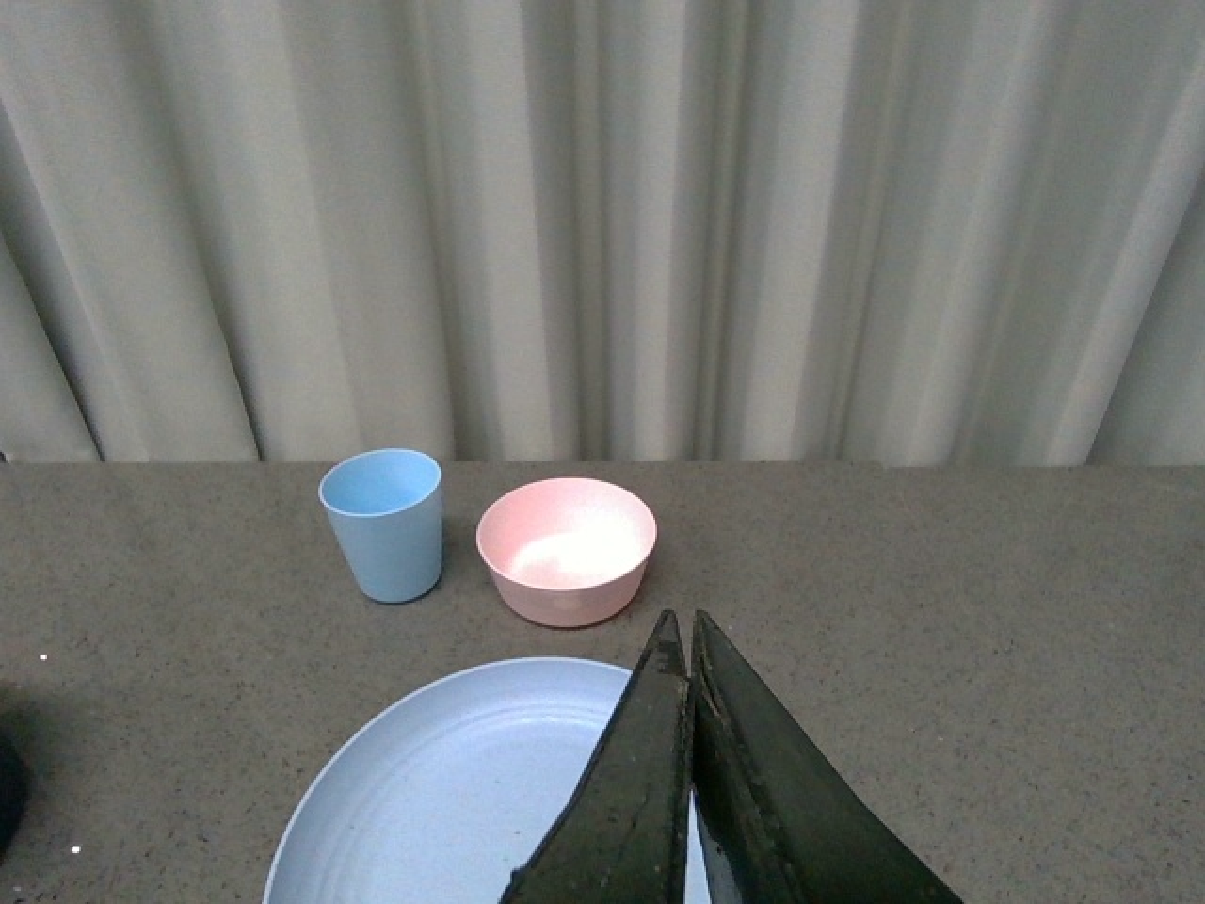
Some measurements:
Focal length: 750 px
the cup grasp width:
6.8 cm
longest side of the cup:
10.3 cm
range the plate @ (x=445, y=791) to the cup @ (x=403, y=560):
15.8 cm
